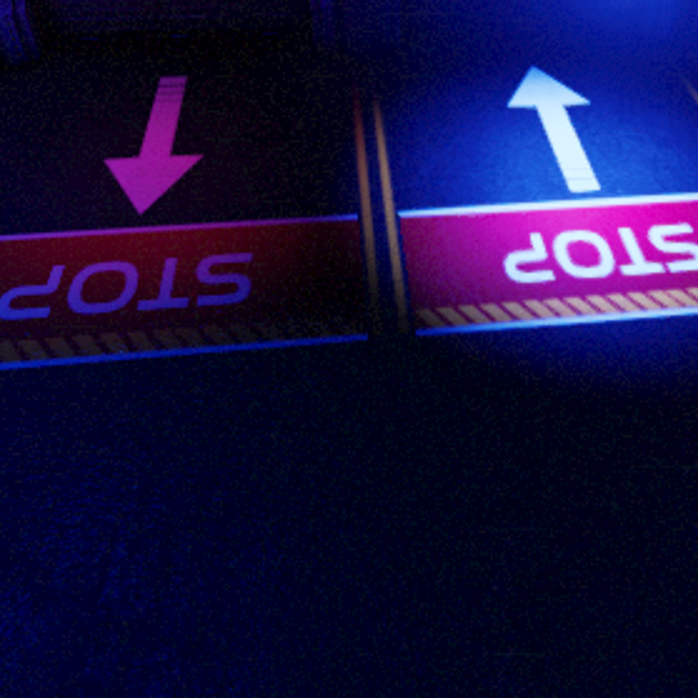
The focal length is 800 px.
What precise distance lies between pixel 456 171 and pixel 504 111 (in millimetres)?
1518

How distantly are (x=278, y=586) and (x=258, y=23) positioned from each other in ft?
27.5

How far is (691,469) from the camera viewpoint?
674 cm

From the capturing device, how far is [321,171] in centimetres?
954

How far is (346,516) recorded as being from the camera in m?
6.71

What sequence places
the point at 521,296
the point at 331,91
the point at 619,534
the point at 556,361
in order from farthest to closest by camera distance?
the point at 331,91, the point at 521,296, the point at 556,361, the point at 619,534

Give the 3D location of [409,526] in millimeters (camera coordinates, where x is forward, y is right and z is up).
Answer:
(6618, 515, -1318)

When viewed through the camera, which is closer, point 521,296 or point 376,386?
point 376,386

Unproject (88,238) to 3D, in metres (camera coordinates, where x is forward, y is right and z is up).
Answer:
(8.95, -2.73, 1.25)

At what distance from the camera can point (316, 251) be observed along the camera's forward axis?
8.66m

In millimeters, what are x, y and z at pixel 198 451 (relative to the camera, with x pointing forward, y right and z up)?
(7177, -1189, -772)

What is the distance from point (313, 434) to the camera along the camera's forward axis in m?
7.21

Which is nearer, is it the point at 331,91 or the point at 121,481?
the point at 121,481

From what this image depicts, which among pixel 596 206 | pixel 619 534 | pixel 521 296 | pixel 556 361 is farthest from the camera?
pixel 596 206

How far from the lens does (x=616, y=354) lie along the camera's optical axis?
24.8 feet

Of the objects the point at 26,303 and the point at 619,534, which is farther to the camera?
the point at 26,303

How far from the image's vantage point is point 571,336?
771cm

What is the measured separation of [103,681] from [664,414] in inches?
187

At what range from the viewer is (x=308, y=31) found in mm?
11661

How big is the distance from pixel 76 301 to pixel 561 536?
5.10 m

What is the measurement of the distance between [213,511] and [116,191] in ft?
14.3

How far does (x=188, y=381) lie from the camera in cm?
765

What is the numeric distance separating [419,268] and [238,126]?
11.4 feet
